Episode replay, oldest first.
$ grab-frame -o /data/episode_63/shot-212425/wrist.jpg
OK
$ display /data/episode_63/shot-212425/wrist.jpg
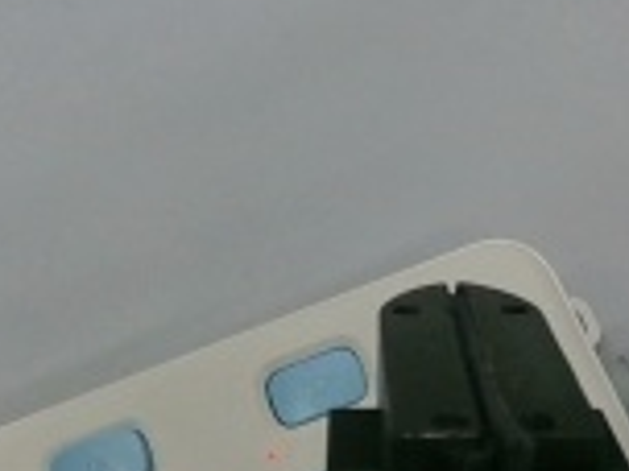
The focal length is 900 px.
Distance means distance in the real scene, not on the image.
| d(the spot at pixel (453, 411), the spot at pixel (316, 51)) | 6.5 inches. |
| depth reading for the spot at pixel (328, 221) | 8.5 inches. |
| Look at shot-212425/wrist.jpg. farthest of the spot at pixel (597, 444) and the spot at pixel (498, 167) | The spot at pixel (498, 167). |
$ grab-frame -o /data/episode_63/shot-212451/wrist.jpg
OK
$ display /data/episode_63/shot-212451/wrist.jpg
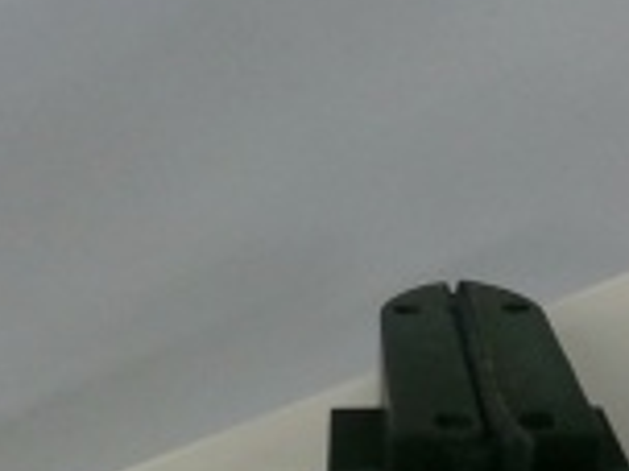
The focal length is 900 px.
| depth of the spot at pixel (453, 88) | 5.9 inches. |
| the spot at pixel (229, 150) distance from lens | 6.2 inches. |
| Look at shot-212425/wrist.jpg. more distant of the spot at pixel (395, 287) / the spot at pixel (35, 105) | The spot at pixel (35, 105). |
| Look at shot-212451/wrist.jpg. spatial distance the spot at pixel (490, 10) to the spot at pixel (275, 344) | 2.6 inches. |
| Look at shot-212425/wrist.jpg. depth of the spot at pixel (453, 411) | 3.3 inches. |
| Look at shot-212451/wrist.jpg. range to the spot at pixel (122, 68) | 6.5 inches. |
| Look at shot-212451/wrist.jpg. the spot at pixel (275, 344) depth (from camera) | 5.9 inches. |
